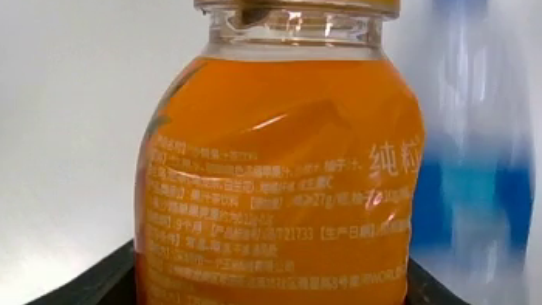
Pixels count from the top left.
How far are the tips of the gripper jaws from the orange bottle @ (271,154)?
Approx. 2 inches.

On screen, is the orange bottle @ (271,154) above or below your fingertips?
Above.

